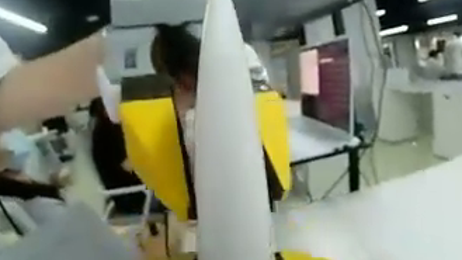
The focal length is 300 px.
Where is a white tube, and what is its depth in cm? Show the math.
Position in the image: (236, 248)
Opposite edges: (193, 174), (264, 170)
Apparent size = √((264 - 193)² + (174 - 170)²) = 71 px
Actual size ≈ 2.0 cm
Distance from the camera = focal length · actual size / apparent size = 300 · 2.0 / 71 = 8.5 cm
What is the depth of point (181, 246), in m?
0.552
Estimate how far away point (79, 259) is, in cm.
27.4
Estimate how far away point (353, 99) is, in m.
0.631
